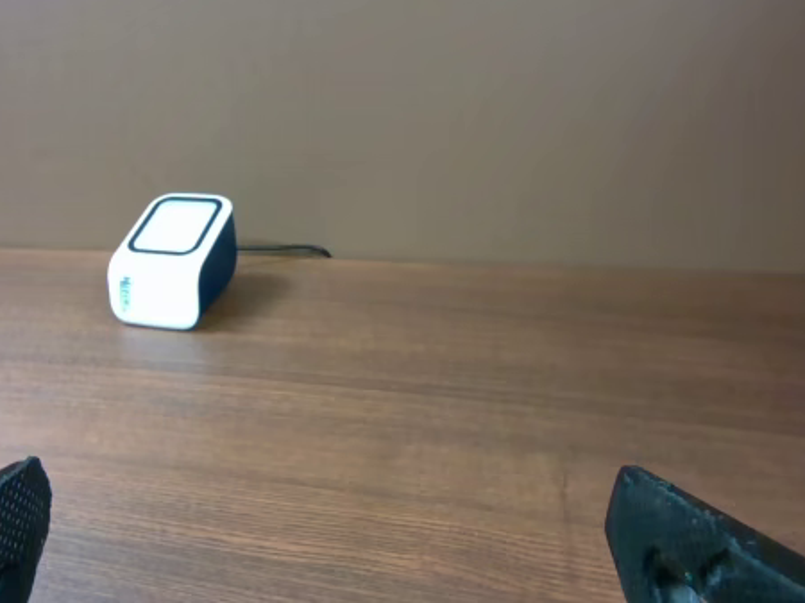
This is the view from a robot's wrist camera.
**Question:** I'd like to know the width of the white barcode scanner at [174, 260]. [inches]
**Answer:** My estimate is 4.4 in.

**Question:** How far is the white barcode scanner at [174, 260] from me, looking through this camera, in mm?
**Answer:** 499 mm from the camera.

